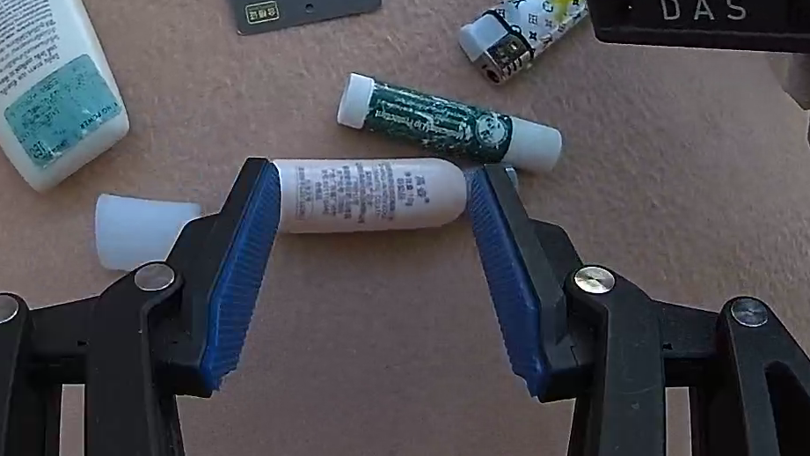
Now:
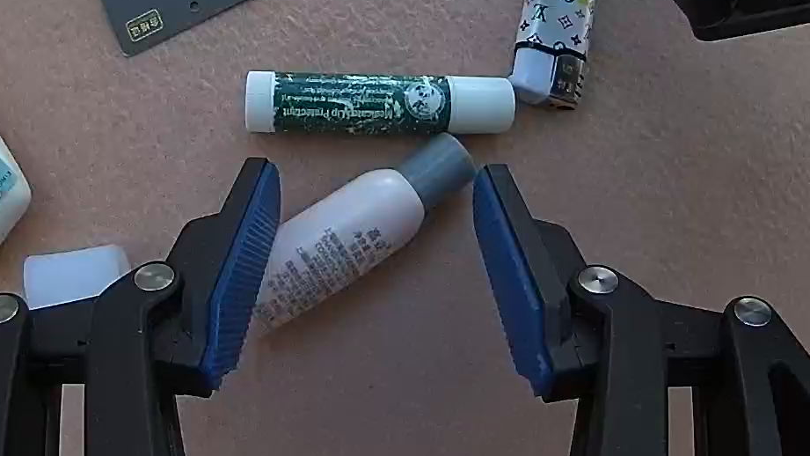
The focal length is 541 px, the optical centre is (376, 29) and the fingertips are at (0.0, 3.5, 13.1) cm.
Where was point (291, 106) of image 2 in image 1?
[383, 110]
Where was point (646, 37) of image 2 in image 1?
[671, 124]
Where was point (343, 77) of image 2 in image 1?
[429, 97]
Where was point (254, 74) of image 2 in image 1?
[356, 76]
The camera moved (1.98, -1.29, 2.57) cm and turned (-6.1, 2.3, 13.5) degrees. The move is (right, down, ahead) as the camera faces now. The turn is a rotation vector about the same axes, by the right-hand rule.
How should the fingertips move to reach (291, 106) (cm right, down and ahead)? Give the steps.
Same point in image 1: (383, 110)
Lens distortion: small
With the camera's turn undone = (383, 110) rotated by (6.1, -2.3, -13.5) degrees = (373, 51)
Shift in x = 373 - 291 = 82 px
Pixels from centre = 373 - 376 = -3 px
Depth = (focal length * move right - pixels from centre * move ahead) / shift = (541 * 1.98 - (-3) * 2.57) / 82 = (1071.18 - (-7.71)) / 82 = 1078.89 / 82 = 13.2 cm
Right of the camera = (x - centre x) * depth / focal length = (291 - 376) * 13.2 / 541 = -2.1 cm
Down from the camera = (y - centre y) * depth / focal length = (106 - 29) * 13.2 / 541 = 1.9 cm
Offset = (right, down, depth) - fingertips = (-2.1, 1.9, 13.2) - (0.0, 3.5, 13.1) = (-2.1, -1.6, 0.1) cm
Between the fingers? maybe
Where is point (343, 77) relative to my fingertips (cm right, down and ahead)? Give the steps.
Same point in image 1: (429, 97)
Lens distortion: small
With the camera's turn undone = (429, 97) rotated by (6.1, -2.3, -13.5) degrees = (415, 28)
Shift in x = 415 - 343 = 72 px
Pixels from centre = 415 - 376 = 39 px
Depth = (focal length * move right - pixels from centre * move ahead) / shift = (541 * 1.98 - 39 * 2.57) / 72 = (1071.18 - 100.23) / 72 = 970.95 / 72 = 13.5 cm
Right of the camera = (x - centre x) * depth / focal length = (343 - 376) * 13.5 / 541 = -0.8 cm
Down from the camera = (y - centre y) * depth / focal length = (77 - 29) * 13.5 / 541 = 1.2 cm
Offset = (right, down, depth) - fingertips = (-0.8, 1.2, 13.5) - (0.0, 3.5, 13.1) = (-0.8, -2.3, 0.4) cm
Between the fingers? no
